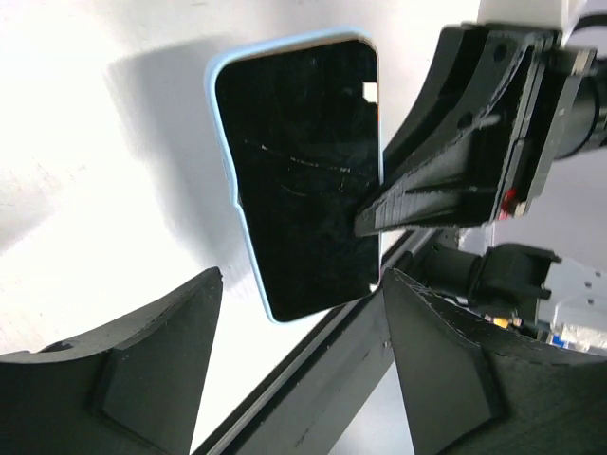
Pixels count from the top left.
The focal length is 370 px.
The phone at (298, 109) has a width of 7.6 cm.
